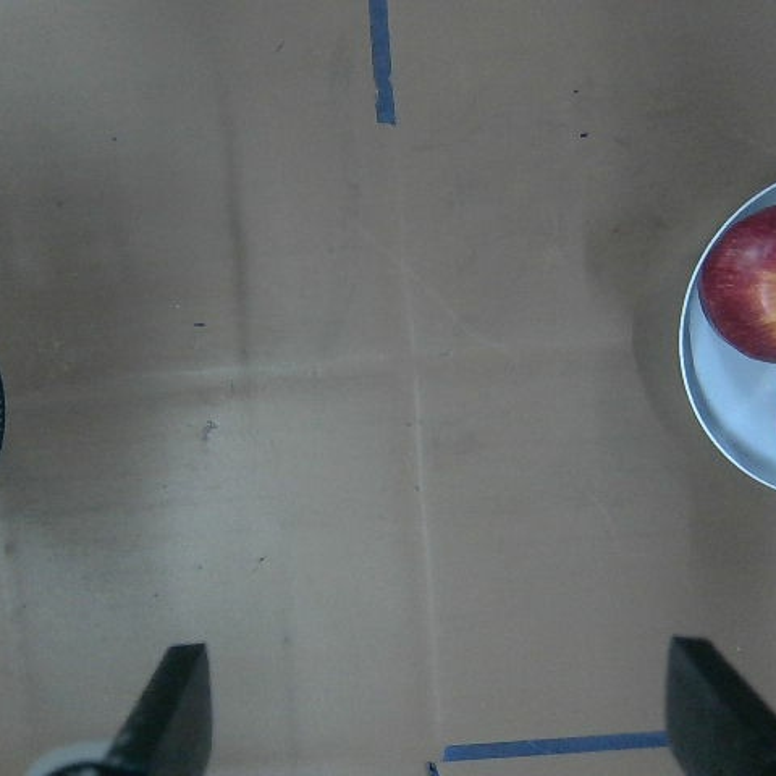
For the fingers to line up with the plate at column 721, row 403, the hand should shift 7.0 inches right.
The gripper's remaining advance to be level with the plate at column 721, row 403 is 10.3 inches.
